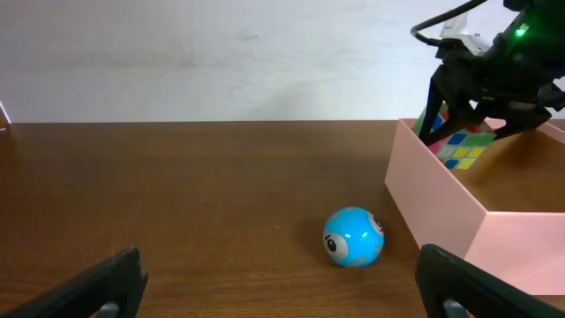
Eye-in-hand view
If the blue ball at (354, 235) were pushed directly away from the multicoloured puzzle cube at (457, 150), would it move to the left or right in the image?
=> left
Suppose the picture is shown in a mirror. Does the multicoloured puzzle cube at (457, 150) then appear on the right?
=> no
